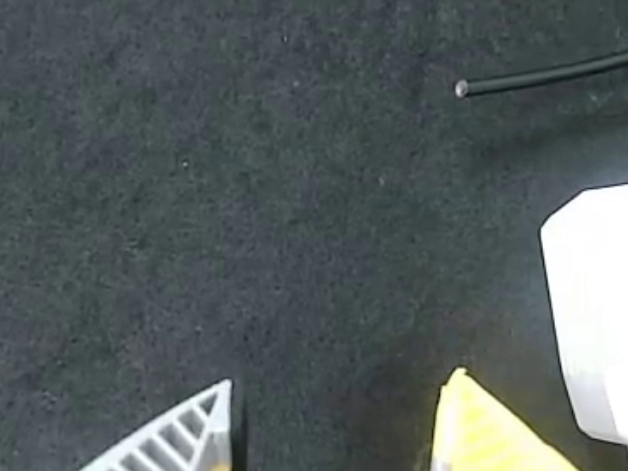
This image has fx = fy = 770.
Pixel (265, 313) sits 17.1 cm from the camera.
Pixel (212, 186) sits 17.7 cm from the camera.
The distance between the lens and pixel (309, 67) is 18.4 cm.
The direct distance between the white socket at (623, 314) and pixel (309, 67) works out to 8.8 cm.
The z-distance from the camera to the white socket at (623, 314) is 14.6 cm.
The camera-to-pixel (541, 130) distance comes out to 18.2 cm.
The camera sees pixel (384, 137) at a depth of 18.1 cm.
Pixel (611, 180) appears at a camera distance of 18.0 cm.
